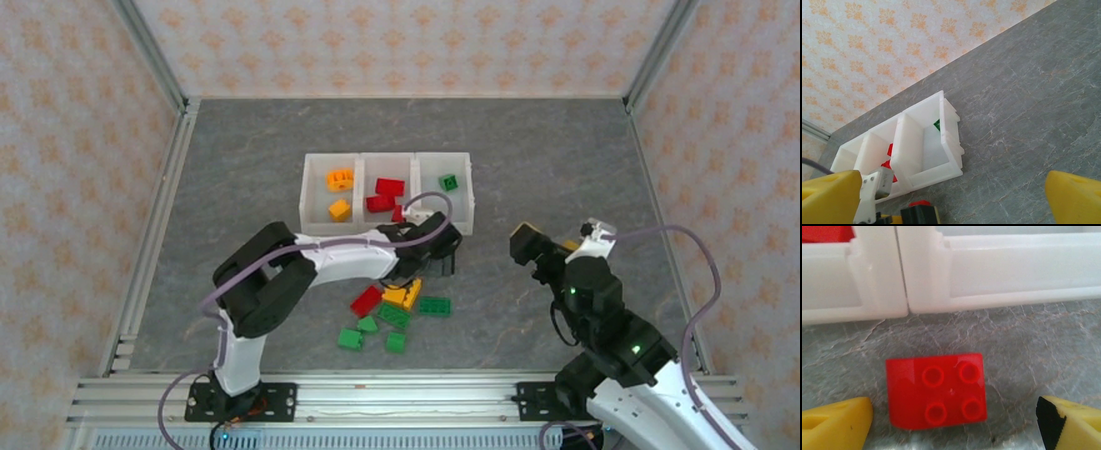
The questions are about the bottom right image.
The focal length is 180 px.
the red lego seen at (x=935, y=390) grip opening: 31 millimeters
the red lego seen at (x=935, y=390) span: 46 millimeters
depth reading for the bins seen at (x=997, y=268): 65 millimeters
